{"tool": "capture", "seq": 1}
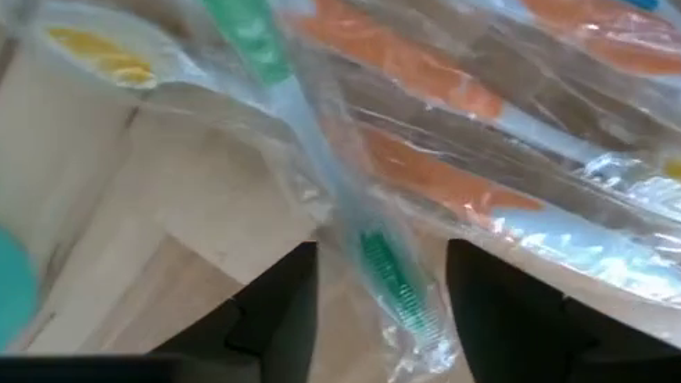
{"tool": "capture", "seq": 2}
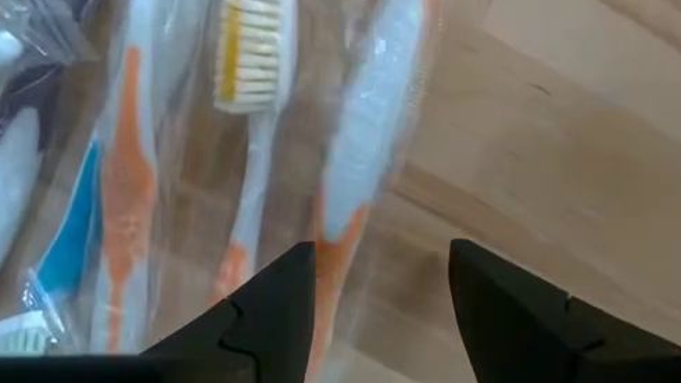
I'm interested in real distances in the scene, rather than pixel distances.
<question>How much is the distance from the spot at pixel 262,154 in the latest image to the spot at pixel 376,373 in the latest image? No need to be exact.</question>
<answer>approximately 3 inches</answer>
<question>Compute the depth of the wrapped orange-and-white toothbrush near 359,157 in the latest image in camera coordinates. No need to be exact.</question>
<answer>approximately 4 inches</answer>
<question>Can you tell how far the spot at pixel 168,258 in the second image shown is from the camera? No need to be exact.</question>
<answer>approximately 5 inches</answer>
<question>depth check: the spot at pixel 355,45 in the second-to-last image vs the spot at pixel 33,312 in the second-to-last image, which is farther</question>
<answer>the spot at pixel 33,312 in the second-to-last image</answer>
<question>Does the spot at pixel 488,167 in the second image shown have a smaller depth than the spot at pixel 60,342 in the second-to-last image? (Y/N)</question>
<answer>Y</answer>
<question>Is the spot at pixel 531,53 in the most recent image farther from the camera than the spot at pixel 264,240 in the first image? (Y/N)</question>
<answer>N</answer>
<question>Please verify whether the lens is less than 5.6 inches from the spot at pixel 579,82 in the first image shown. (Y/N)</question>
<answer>Y</answer>
